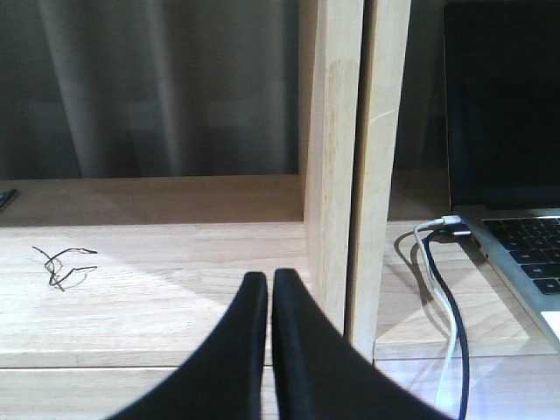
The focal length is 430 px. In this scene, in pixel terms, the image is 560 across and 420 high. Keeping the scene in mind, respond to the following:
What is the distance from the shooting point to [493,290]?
1.198 ft

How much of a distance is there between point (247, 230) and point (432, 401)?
227mm

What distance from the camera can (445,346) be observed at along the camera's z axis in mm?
319

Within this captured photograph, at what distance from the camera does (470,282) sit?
375 mm

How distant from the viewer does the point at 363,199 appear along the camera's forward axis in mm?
264

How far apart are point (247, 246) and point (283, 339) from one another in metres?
0.341

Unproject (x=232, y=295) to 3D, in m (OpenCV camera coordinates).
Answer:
(-0.031, 0.087, 0.363)

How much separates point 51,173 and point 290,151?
360mm

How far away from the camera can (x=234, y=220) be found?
47.6cm

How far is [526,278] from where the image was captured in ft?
1.180

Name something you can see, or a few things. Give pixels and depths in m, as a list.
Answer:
- shelf (158, 290): 0.371 m
- laptop (516, 175): 0.468 m

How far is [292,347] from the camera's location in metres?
0.080

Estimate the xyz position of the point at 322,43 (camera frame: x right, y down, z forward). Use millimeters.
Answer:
(29, -82, 241)

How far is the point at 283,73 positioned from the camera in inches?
23.56

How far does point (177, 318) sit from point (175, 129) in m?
0.353

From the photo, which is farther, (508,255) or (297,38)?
(297,38)

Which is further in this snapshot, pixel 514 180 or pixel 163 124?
pixel 163 124

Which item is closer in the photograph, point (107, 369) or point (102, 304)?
point (107, 369)
